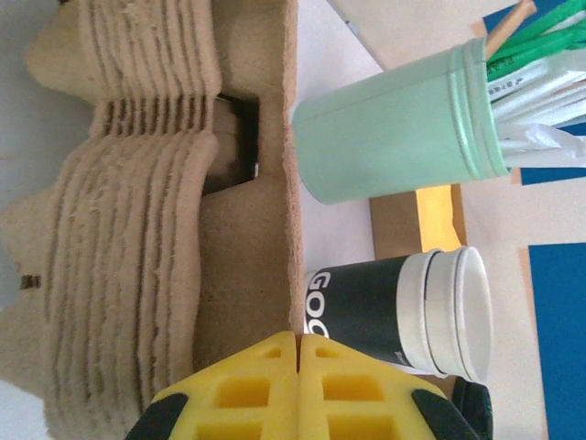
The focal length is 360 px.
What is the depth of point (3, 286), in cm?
14.7
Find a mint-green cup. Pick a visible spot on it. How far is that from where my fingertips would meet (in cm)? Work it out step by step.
Where the fingertips would meet: at (299, 353), depth: about 9.4 cm
Mint-green cup: at (412, 127), depth: about 25.3 cm
Forward = object depth - fingertip depth = 25.3 - 9.4 = 15.9 cm
Right of the fingertips: about 8.2 cm
Down from the fingertips: about -9.9 cm
Straight-line distance = sqrt(forward^2 + right^2 + down^2) = sqrt(15.9^2 + 8.2^2 + (-9.9)^2) = 20.4 cm
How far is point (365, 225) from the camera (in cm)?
41.2
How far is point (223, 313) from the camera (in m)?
0.11
